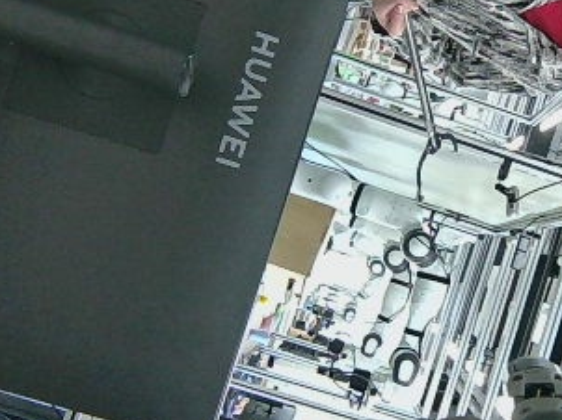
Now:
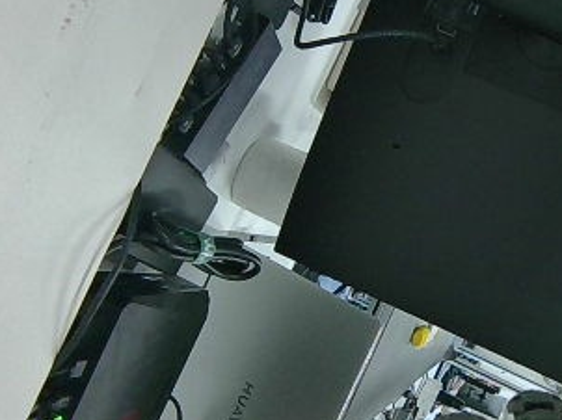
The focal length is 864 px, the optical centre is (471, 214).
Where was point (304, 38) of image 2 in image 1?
out of view
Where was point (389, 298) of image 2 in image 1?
out of view
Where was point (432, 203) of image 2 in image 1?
out of view
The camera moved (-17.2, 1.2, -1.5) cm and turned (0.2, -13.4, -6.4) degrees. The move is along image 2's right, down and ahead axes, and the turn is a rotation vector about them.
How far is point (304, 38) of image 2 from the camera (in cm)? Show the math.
In image 1: out of view, so can't triangulate
Estimated depth ≈ 90.1 cm
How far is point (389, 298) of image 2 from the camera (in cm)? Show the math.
In image 1: out of view, so can't triangulate
Estimated depth ≈ 73.1 cm
